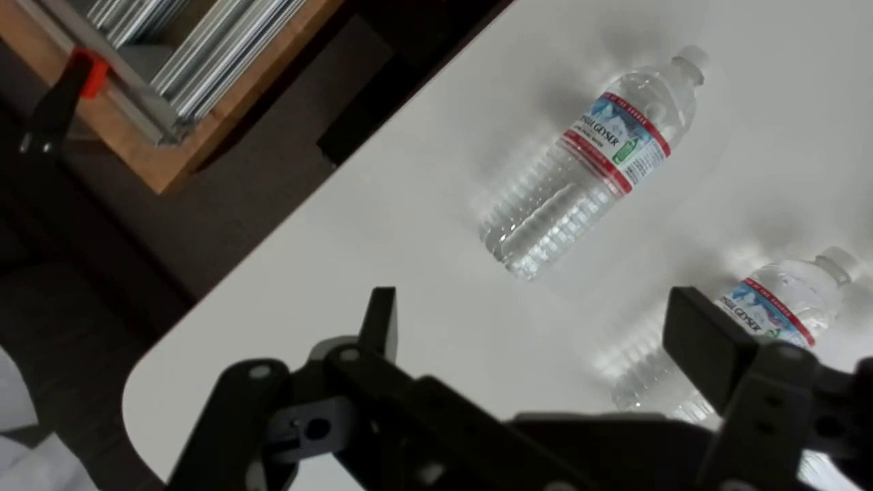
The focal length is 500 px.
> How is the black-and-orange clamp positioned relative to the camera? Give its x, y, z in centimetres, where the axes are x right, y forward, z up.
(-31.1, 42.9, 14.0)
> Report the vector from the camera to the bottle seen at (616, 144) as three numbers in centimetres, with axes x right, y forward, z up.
(12.0, 33.9, 7.1)
